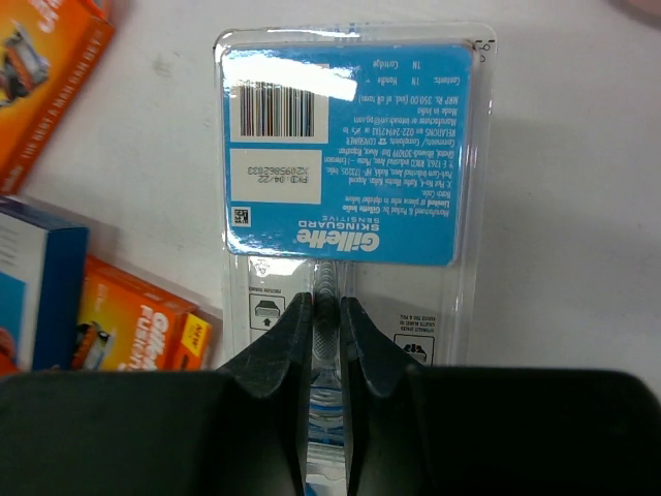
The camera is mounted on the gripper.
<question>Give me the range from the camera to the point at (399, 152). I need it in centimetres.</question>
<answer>Roughly 12.5 cm</answer>
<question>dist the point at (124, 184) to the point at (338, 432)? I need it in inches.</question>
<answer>Roughly 10.2 in</answer>
